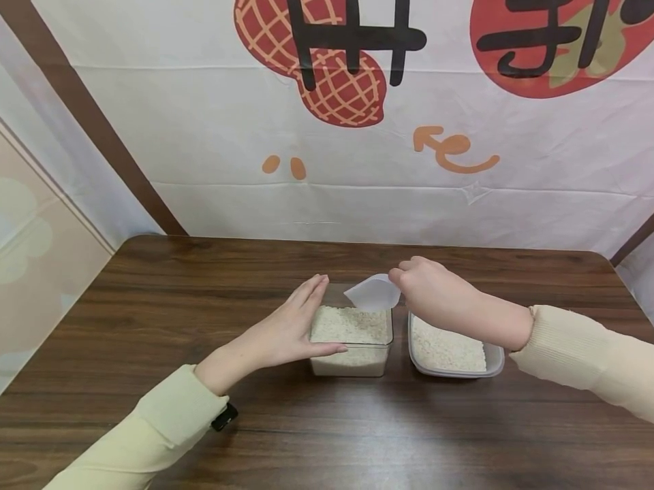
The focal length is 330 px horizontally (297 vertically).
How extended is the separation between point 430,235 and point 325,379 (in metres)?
0.362

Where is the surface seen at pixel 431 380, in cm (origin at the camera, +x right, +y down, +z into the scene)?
(15.6, 22.5, 47.1)

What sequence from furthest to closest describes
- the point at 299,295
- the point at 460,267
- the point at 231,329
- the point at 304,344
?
the point at 460,267 > the point at 231,329 > the point at 299,295 > the point at 304,344

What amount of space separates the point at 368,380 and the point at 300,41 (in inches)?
19.94

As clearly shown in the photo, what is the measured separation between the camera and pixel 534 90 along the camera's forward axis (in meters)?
0.408

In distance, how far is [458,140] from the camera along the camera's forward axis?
0.477 m

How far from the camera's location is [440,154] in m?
0.497

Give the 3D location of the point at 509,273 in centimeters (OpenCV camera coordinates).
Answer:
(35.6, 6.3, 59.6)

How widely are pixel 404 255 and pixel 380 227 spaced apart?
87 millimetres

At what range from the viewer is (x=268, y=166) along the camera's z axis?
545 mm

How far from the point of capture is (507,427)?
0.414 metres

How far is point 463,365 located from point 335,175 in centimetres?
38.5

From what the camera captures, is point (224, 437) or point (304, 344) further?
point (224, 437)

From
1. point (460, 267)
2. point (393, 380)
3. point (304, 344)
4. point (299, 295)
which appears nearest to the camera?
point (304, 344)

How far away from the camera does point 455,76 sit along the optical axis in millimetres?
409

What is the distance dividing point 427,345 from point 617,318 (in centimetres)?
36.1

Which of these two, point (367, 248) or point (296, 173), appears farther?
point (367, 248)

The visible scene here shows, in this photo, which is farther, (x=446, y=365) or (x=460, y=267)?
(x=460, y=267)

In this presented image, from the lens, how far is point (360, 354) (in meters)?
0.446

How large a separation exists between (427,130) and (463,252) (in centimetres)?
31.6

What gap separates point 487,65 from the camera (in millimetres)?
393

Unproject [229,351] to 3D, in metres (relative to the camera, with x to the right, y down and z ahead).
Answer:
(-0.104, 0.129, 0.373)

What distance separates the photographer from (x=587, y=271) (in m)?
0.600
